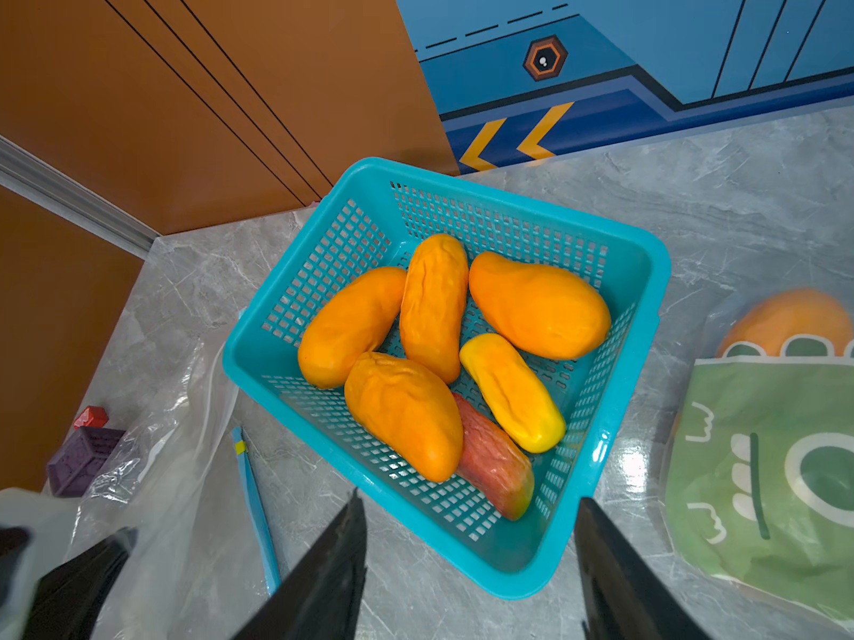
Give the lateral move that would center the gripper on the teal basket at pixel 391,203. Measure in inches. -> 3.9 inches to the left
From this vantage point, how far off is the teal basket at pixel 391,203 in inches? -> 17.1 inches
